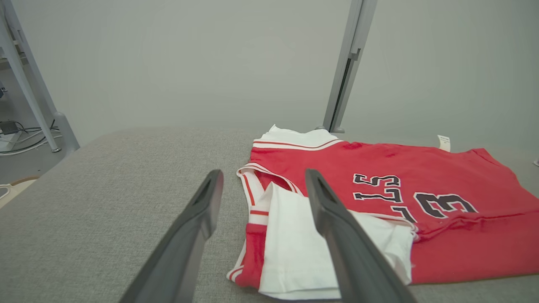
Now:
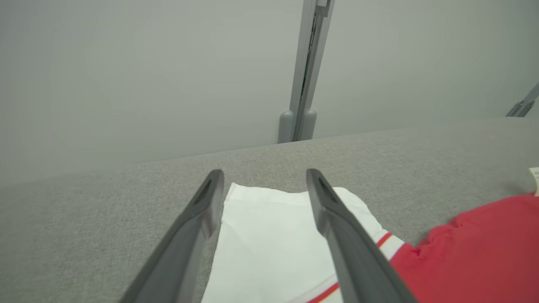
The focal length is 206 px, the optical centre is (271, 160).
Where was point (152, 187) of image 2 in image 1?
[246, 132]
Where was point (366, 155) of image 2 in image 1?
[372, 140]
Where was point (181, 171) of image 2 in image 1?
[260, 130]
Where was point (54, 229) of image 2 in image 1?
[201, 137]
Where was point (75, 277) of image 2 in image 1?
[214, 150]
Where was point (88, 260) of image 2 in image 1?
[219, 147]
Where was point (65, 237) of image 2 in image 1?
[207, 140]
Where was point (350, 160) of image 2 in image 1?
[361, 140]
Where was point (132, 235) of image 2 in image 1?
[238, 144]
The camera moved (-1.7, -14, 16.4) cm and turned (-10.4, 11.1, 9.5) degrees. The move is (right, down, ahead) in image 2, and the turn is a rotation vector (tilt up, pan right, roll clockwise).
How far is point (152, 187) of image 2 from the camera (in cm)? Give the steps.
In image 1: (246, 132)
Lens distortion: small
Corrected for the turn = (246, 132) rotated by (10.4, -11.1, -9.5) degrees = (194, 99)
Disparity in y = 99 - 187 = -88 px
Pixels from centre = 99 - 160 = -61 px
Depth = (focal length · move down - pixels from centre · move ahead) / disparity = (206 · (-14) - (-61) · 16.4) / (-88) = (-2884 - (-1000.4)) / (-88) = -1883.6 / (-88) = 21.4 cm
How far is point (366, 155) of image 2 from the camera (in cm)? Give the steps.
In image 1: (372, 140)
Lens distortion: small
Corrected for the turn = (372, 140) rotated by (10.4, -11.1, -9.5) degrees = (322, 91)
Disparity in y = 91 - 155 = -64 px
Pixels from centre = 91 - 160 = -69 px
Depth = (focal length · move down - pixels from centre · move ahead) / disparity = (206 · (-14) - (-69) · 16.4) / (-64) = (-2884 - (-1131.6)) / (-64) = -1752.4 / (-64) = 27.4 cm
